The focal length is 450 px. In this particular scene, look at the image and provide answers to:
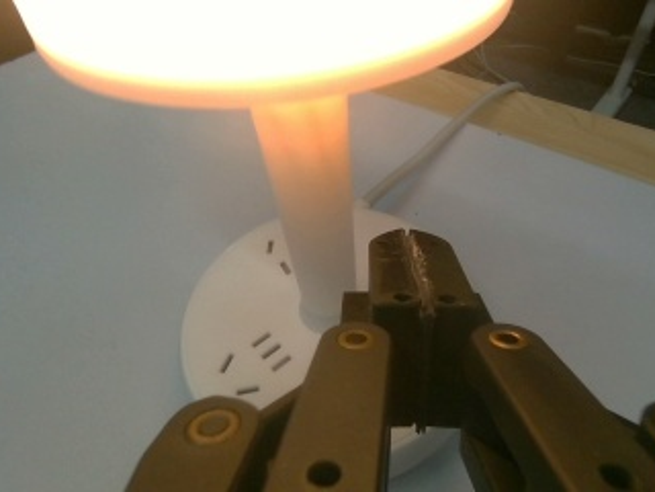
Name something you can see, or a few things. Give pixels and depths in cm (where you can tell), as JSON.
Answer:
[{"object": "white cable", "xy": [447, 132]}, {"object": "lamp stem", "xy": [312, 206], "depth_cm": 12.0}]

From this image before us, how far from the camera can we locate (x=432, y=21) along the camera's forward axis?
0.064 meters

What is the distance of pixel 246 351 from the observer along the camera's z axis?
0.536 feet

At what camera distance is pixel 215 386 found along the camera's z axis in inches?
6.15

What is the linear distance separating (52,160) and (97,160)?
30 millimetres

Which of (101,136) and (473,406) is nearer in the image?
(473,406)

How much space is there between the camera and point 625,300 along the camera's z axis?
0.643 ft

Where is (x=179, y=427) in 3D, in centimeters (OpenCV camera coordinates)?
(-1.8, 2.3, 5.7)

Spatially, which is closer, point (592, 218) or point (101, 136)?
point (592, 218)

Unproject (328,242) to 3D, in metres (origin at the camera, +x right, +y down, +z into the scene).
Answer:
(0.001, -0.001, 0.130)

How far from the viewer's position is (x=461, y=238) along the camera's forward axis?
230 mm

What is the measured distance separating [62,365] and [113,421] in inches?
1.55

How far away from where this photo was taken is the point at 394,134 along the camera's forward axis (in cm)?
29.6

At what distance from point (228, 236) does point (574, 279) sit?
17.7cm

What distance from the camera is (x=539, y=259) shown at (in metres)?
0.216

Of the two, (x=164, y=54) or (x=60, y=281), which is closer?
(x=164, y=54)

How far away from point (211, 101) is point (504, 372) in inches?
2.23

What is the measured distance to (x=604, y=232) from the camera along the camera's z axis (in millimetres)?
224
